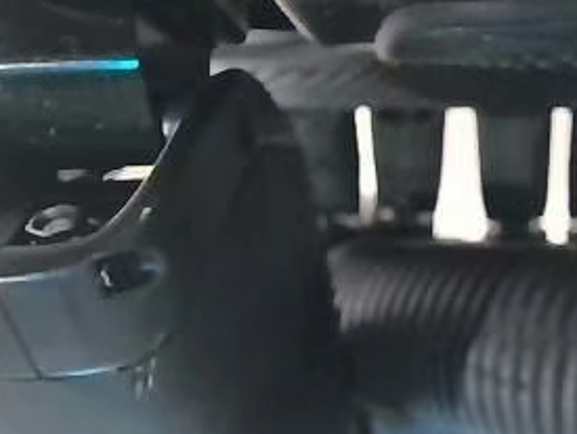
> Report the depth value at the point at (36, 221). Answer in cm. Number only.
6.8
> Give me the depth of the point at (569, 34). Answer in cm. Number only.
6.6
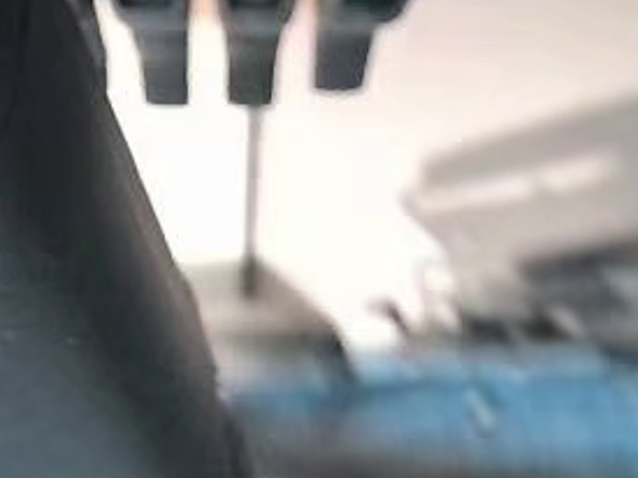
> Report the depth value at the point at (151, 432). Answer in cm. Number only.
8.2
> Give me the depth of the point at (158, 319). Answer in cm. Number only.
8.2
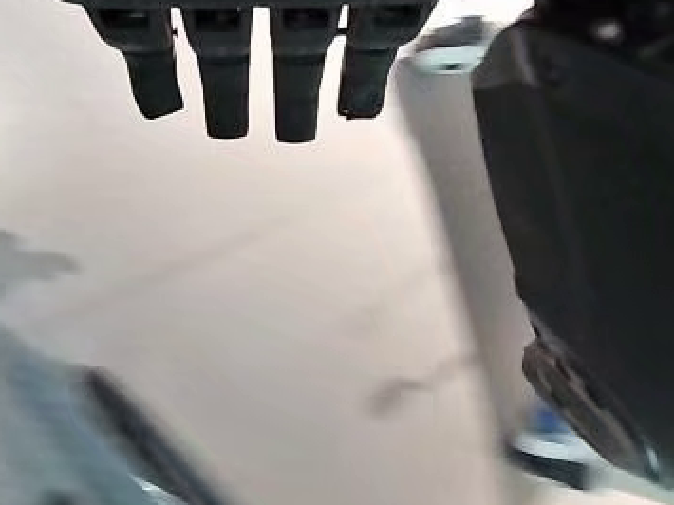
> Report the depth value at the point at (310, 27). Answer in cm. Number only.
12.6
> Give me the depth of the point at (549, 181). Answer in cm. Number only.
6.7
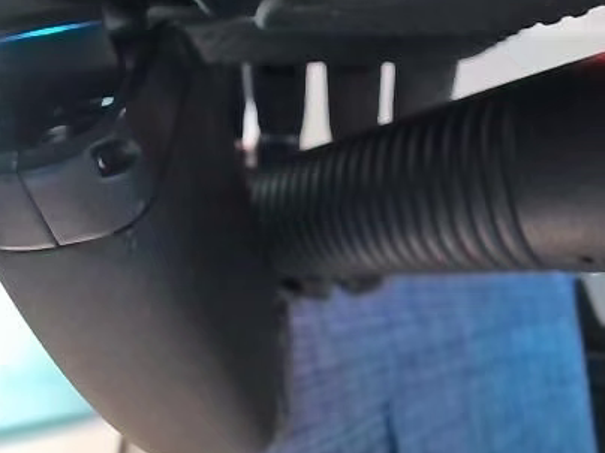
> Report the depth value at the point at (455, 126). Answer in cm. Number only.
8.1
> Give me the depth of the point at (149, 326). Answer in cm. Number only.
6.8
